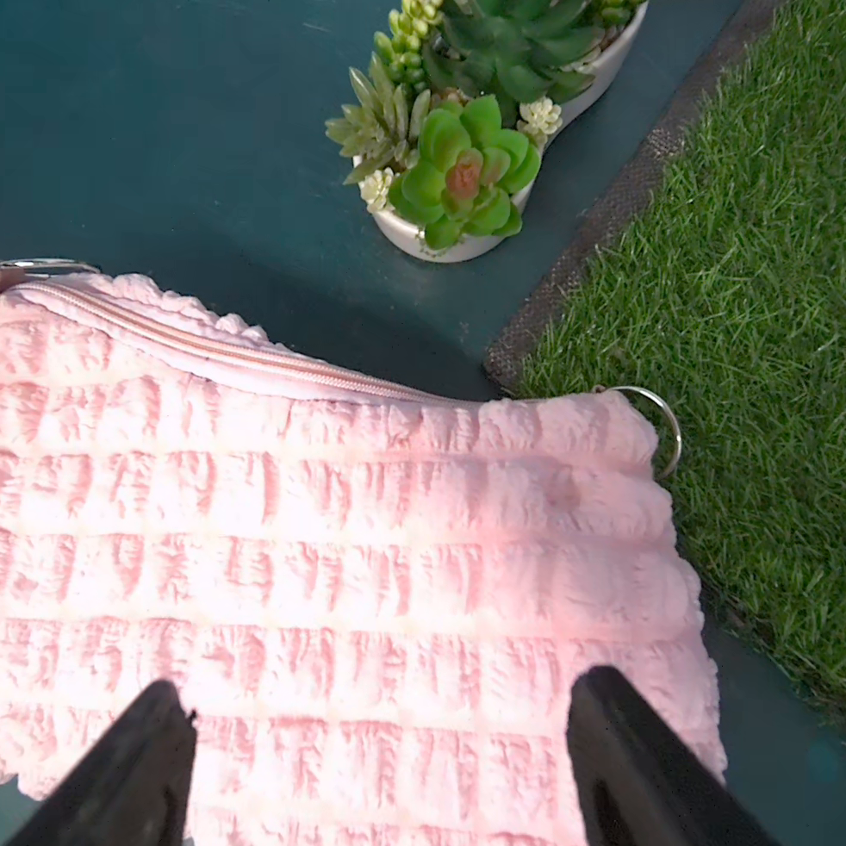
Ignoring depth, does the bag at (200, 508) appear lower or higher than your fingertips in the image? Higher.
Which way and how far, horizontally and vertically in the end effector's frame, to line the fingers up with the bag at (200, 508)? 0.063m left, 0.036m down.
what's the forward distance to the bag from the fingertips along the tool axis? 0.103m.
